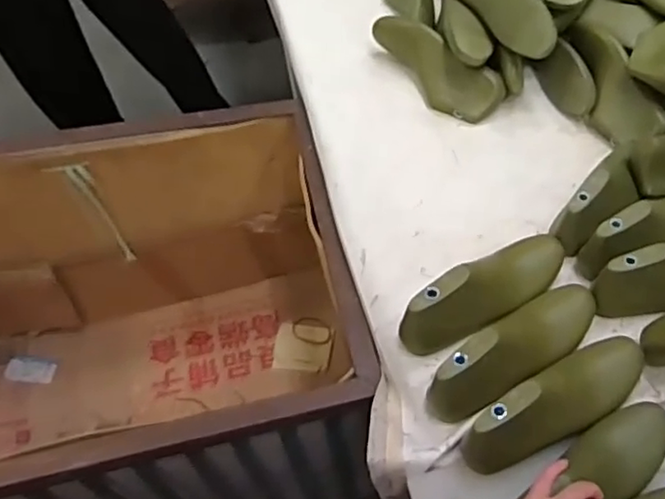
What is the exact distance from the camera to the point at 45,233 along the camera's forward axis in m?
1.172

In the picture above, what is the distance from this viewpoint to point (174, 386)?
1.278 m

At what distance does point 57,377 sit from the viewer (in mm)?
1295

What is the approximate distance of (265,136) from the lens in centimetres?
108.0

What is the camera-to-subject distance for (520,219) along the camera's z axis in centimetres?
84.0

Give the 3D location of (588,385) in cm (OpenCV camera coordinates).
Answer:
(26.7, 14.2, 60.5)

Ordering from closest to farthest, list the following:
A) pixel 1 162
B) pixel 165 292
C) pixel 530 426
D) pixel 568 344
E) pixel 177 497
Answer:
pixel 530 426
pixel 568 344
pixel 177 497
pixel 1 162
pixel 165 292

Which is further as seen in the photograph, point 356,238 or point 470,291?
point 356,238

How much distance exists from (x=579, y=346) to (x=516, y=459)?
172 millimetres

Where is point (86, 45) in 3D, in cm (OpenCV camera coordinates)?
(-60.3, -51.3, 185.5)

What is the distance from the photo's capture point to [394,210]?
2.834 feet

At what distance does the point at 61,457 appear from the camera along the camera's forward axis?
718mm

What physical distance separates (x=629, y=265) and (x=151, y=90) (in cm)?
157.2

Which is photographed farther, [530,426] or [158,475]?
[158,475]

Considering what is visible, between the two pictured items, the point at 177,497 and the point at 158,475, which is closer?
the point at 158,475

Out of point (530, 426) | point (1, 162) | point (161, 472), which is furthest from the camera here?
point (1, 162)

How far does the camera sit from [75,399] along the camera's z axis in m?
1.270

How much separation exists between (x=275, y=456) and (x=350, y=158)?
0.427 metres

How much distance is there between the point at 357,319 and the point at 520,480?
0.293 metres

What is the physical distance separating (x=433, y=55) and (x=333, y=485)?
687mm

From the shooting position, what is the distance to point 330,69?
41.69 inches

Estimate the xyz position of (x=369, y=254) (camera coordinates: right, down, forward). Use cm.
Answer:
(5.2, 0.8, 82.1)

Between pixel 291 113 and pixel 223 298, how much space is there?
0.464m
